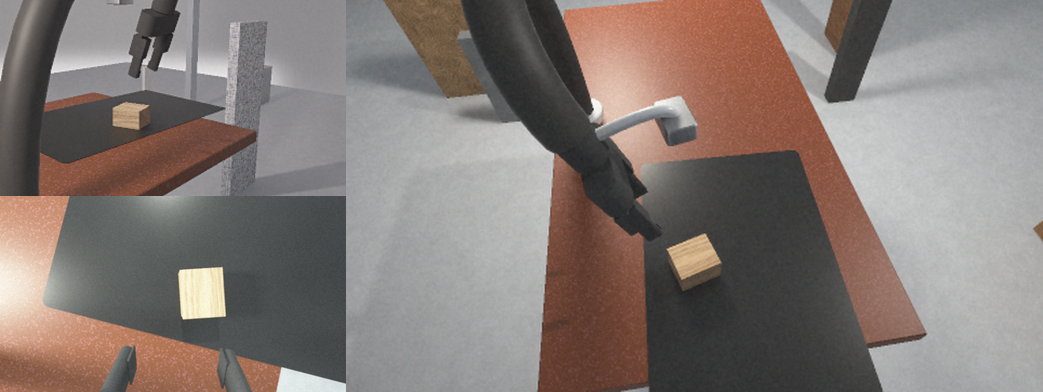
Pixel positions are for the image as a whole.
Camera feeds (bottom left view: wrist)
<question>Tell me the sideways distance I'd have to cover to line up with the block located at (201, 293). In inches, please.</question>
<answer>Right by 1.3 inches</answer>
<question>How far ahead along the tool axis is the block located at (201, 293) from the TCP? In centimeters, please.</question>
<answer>10.7 centimeters</answer>
